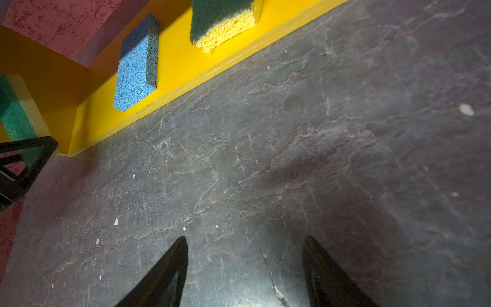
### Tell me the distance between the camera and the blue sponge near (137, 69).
about 0.226 meters

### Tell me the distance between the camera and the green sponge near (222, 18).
about 0.148 meters

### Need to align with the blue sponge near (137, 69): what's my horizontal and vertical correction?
0.140 meters left, 0.075 meters up

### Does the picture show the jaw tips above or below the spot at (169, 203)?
below

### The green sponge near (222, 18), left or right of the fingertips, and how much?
0.019 meters left

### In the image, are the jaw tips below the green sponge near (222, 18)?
yes

